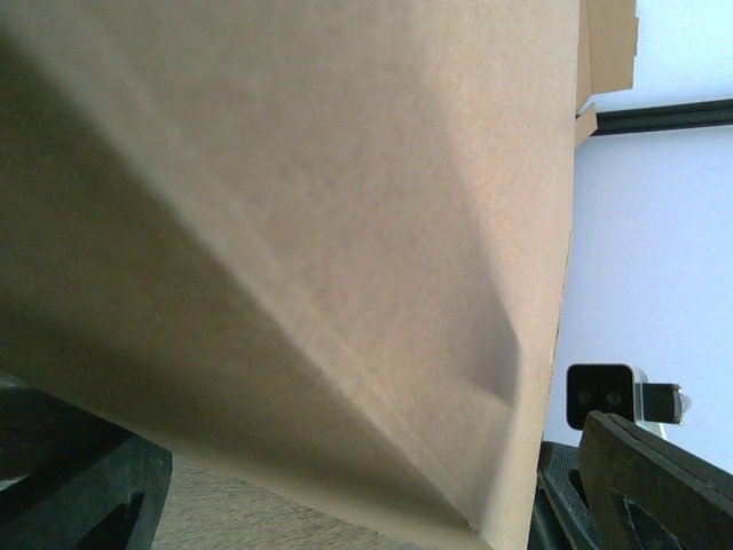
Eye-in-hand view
the point at (558,528) camera range ... 21.8 centimeters
the point at (546,529) camera range ... 21.6 centimeters
front-most of the point at (675,392), the point at (129,493) ... the point at (129,493)
closest to lens, the point at (661,363) or the point at (242,531) ... the point at (242,531)
